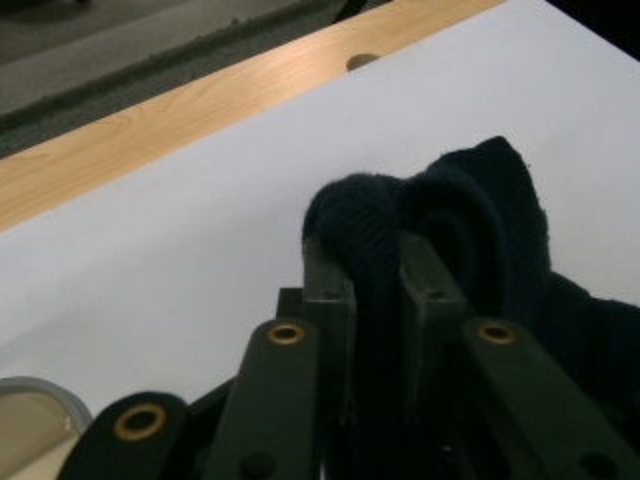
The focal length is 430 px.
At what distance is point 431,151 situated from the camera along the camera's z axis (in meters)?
0.402

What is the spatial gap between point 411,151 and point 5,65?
4.670 feet

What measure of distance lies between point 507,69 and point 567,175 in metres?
0.148

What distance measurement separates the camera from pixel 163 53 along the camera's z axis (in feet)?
4.439

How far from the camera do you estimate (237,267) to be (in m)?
0.328

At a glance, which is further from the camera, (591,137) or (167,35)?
(167,35)

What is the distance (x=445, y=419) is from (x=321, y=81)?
0.442 metres

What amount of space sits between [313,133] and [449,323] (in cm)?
34.7

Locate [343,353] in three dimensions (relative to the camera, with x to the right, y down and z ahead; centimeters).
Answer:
(0.4, 2.1, 8.1)

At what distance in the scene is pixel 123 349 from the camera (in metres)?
0.291

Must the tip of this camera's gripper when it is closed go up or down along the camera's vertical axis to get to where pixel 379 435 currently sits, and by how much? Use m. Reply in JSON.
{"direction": "down", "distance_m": 0.034}

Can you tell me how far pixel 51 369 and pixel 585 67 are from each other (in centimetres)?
58.4

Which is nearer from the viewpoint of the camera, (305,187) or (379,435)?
(379,435)

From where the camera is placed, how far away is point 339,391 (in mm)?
83

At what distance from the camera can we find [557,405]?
0.056 m

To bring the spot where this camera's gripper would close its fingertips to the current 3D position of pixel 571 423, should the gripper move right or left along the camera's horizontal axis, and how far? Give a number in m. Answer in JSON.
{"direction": "right", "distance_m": 0.021}

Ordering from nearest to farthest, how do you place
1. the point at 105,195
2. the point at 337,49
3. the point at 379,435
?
the point at 379,435
the point at 105,195
the point at 337,49

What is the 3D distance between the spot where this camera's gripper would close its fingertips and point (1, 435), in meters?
0.224

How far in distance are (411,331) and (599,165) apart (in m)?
0.416

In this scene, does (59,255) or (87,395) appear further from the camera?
(59,255)

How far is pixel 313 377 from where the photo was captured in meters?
0.062

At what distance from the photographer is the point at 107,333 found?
296mm

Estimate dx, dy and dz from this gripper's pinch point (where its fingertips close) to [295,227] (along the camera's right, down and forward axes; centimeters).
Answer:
(-3.0, -1.7, 23.7)

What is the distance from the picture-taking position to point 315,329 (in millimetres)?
73

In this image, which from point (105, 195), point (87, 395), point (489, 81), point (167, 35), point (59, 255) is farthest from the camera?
point (167, 35)

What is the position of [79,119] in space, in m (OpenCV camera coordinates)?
(-0.675, -0.339, 1.198)

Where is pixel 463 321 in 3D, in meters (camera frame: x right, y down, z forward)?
(0.026, 0.015, 0.078)
